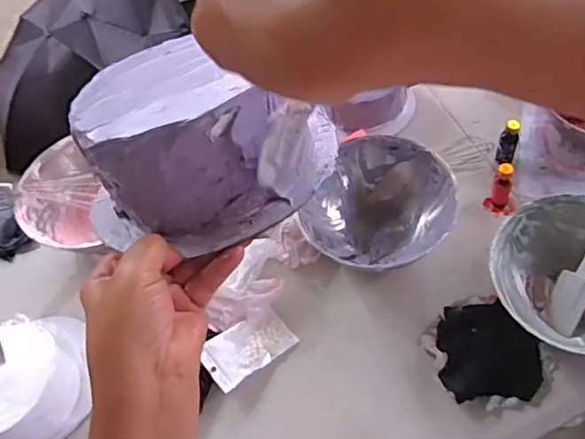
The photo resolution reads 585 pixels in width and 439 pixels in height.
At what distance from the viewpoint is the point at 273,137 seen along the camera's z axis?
0.333 metres

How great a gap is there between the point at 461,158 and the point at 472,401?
0.443 metres

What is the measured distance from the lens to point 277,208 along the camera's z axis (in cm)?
39.8

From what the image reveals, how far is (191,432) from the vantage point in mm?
351

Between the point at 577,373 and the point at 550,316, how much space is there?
8.9cm

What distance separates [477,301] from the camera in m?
0.811

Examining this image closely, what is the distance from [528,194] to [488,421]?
15.95 inches

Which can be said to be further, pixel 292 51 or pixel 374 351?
pixel 374 351

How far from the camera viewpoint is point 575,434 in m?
1.377

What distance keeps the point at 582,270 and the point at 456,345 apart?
0.220 m

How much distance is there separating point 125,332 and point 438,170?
0.659m

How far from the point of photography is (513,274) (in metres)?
0.800

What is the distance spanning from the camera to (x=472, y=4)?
171 millimetres

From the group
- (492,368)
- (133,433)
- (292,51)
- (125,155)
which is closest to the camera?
(292,51)

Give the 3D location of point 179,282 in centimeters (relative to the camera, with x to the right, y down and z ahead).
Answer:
(-7.5, 4.3, 39.7)

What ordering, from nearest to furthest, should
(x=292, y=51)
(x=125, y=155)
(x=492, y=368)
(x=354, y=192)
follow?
(x=292, y=51) → (x=125, y=155) → (x=492, y=368) → (x=354, y=192)

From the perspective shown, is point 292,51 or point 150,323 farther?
point 150,323

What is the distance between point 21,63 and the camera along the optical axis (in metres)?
2.246

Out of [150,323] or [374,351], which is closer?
[150,323]

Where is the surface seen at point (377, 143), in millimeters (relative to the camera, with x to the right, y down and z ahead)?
(145, -127, 916)

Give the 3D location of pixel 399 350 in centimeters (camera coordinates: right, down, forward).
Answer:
(15.8, 19.0, 79.3)

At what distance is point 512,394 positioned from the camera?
72.2 cm

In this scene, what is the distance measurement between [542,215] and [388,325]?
29.0 centimetres
